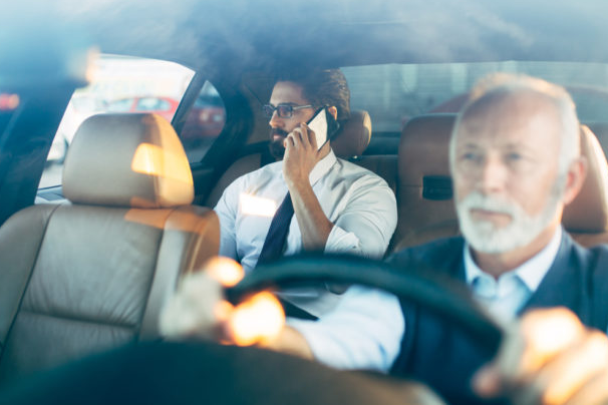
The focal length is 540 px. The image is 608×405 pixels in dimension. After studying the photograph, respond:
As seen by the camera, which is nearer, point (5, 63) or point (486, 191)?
point (486, 191)

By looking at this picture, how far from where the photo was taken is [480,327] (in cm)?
68

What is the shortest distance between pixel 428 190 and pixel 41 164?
153cm

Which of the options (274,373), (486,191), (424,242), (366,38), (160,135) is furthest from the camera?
(160,135)

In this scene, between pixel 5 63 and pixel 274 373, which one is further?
pixel 5 63

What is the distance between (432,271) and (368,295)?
0.19 meters

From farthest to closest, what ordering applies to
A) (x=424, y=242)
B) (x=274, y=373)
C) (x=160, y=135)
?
(x=160, y=135) > (x=424, y=242) > (x=274, y=373)

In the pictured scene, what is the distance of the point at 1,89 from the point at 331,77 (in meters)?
1.06

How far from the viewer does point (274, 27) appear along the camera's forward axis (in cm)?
132

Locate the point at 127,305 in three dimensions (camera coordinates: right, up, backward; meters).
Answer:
(-0.50, -0.29, -1.57)

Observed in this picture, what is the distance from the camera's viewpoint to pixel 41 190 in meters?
2.19

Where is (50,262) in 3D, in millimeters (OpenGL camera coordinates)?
(-775, -184, -1702)

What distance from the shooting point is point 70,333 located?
63.3 inches

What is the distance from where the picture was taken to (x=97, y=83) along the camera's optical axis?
1836 mm

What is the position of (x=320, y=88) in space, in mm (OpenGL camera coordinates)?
(52, 351, -1692)

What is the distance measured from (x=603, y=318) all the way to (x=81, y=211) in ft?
4.85

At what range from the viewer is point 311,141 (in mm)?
1821

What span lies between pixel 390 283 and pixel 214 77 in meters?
1.77

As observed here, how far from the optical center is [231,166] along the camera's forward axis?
2.49 m

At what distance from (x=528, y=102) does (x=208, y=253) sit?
3.41 ft

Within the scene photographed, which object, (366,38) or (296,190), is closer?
(366,38)

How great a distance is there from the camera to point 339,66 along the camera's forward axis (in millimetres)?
1599

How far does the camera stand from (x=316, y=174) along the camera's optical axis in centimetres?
177
